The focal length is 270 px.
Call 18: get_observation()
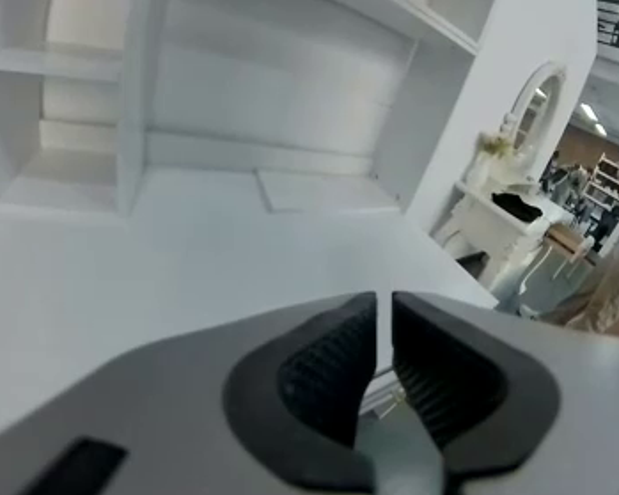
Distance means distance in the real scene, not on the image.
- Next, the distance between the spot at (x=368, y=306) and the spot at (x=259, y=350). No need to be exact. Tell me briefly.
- Roughly 0.04m in a straight line.
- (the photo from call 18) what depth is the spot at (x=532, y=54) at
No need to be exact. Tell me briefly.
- Looks like 0.77m.
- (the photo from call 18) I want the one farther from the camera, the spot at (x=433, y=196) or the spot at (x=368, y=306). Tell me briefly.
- The spot at (x=433, y=196) is more distant.
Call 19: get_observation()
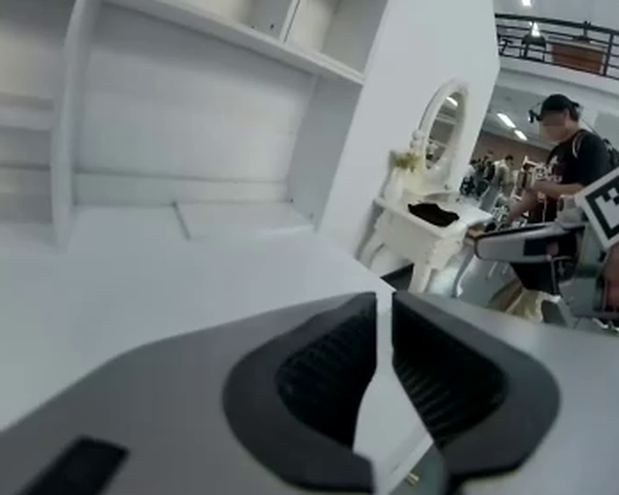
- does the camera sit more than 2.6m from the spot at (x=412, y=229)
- No.
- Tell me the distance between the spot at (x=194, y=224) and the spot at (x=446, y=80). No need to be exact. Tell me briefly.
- 1.55m or so.
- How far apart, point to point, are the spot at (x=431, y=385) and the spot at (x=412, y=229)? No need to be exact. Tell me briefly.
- roughly 1.32m
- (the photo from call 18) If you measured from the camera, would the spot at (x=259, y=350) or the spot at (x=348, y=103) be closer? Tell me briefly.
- Should be the spot at (x=259, y=350).
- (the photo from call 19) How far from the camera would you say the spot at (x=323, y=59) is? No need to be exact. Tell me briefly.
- 0.56m.
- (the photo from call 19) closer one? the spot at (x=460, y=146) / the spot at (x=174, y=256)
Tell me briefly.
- The spot at (x=174, y=256), I think.
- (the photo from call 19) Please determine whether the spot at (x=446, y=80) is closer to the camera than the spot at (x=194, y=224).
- No.
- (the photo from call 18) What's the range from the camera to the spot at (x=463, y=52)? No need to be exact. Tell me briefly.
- The camera is 0.48m from the spot at (x=463, y=52).
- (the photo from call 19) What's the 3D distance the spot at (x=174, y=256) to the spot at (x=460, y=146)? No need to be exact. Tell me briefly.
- They're about 1.99m apart.
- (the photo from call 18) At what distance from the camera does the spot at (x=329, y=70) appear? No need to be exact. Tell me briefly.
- It's 0.61m away.
